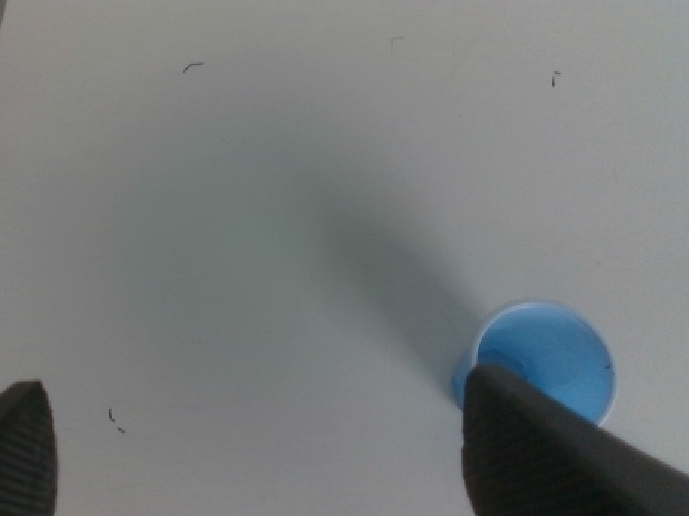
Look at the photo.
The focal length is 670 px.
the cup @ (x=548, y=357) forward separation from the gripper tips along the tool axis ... 21.2 centimeters.
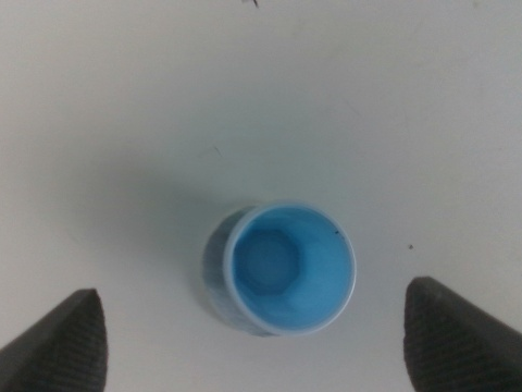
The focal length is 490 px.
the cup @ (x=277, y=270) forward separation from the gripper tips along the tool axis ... 19.1 centimeters.
